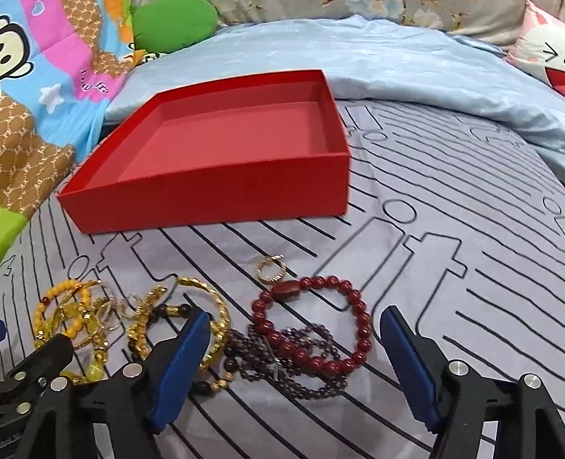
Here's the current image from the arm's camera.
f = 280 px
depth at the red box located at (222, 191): 18.1cm.
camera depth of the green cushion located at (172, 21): 73.5cm.
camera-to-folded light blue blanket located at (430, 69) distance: 39.3cm.
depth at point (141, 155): 30.9cm.
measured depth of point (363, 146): 26.0cm.
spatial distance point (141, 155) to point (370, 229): 28.0cm.
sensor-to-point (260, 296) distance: 14.7cm.
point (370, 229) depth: 18.5cm.
